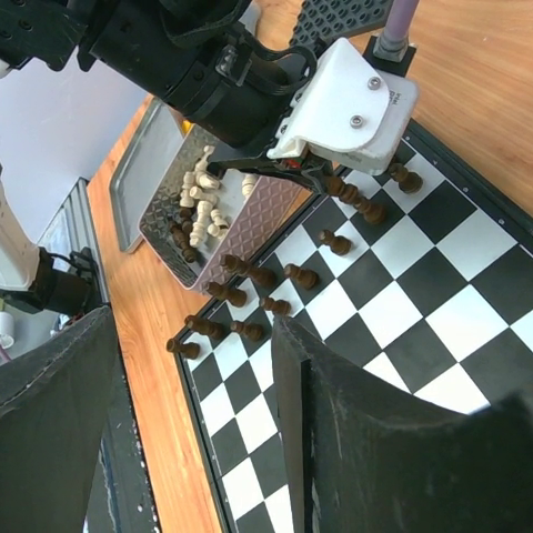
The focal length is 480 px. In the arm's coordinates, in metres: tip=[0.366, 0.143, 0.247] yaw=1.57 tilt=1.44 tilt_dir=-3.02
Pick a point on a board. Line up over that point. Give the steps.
Board: pixel (459, 304)
Where the gripper would land: (455, 418)
Gap right in the picture ≈ 0.019 m
Gap up in the picture ≈ 0.067 m
Picture right, in the arm's axes = (cos(yaw), sin(yaw)) = (cos(1.57), sin(1.57)) = (0.001, 1.000)
Picture up, in the arm's axes = (-sin(yaw), cos(yaw)) = (-1.000, 0.001)
Move = gap right × picture right + gap up × picture up = 0.019 × (0.001, 1.000) + 0.067 × (-1.000, 0.001) = (-0.067, 0.019) m
New position = tip + move = (0.366, 0.143) + (-0.067, 0.019) = (0.299, 0.162) m
Distance to move = √((-0.067)² + 0.019²) = 0.070 m
Lined up before moving (within 0.02 m)? 0.070 ≥ 0.02, so no
